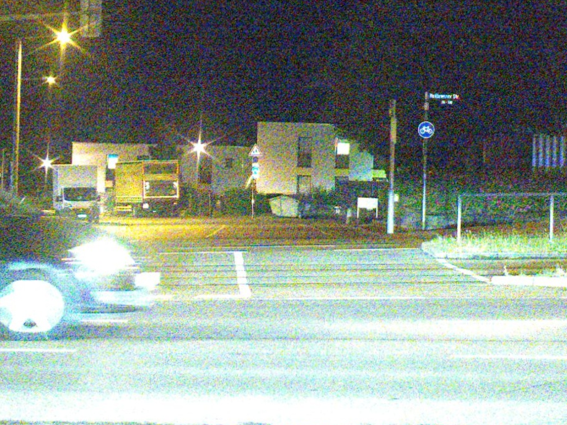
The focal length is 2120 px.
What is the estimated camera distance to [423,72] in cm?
5891

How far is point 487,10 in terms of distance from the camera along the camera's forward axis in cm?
5759

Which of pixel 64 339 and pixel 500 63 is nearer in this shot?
pixel 64 339

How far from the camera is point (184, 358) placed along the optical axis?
1680cm

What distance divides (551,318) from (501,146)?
51515mm

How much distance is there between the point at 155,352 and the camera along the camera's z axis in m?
17.4

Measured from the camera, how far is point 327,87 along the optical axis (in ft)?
260

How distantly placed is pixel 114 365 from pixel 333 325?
422 cm

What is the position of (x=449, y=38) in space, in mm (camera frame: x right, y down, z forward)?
(4568, -4757, 58252)

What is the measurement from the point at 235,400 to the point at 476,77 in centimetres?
4442

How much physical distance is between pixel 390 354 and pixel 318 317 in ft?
11.8

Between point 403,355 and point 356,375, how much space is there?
1433mm

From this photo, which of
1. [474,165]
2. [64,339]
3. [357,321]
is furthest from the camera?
[474,165]

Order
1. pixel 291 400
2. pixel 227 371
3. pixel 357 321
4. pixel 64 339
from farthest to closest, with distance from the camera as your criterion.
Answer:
pixel 357 321, pixel 64 339, pixel 227 371, pixel 291 400

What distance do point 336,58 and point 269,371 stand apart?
64.1 meters

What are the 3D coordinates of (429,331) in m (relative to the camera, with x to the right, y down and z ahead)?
(1.33, 1.07, 19.35)

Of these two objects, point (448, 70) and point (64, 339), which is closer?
point (64, 339)

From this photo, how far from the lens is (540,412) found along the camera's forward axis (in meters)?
13.7

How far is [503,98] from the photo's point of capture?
57926 millimetres

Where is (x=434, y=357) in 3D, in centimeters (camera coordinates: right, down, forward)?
(121, 116, 1700)

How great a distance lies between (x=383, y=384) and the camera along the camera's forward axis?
15172 mm

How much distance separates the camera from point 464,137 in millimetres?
59809

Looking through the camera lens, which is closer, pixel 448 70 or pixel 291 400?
pixel 291 400
